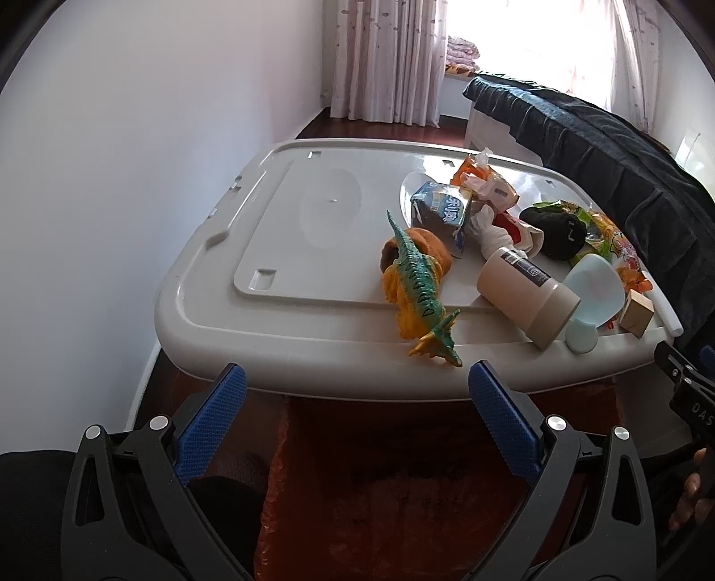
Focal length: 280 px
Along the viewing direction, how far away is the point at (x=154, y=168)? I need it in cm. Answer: 39.2 centimetres.
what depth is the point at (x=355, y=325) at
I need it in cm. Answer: 20.3 centimetres.
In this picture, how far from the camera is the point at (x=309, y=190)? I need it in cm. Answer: 33.6 centimetres.
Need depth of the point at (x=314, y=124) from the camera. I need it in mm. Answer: 1514 millimetres.
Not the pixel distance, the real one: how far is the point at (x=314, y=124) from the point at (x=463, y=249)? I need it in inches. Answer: 65.6 inches.
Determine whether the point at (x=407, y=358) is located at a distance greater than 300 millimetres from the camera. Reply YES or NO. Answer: NO.
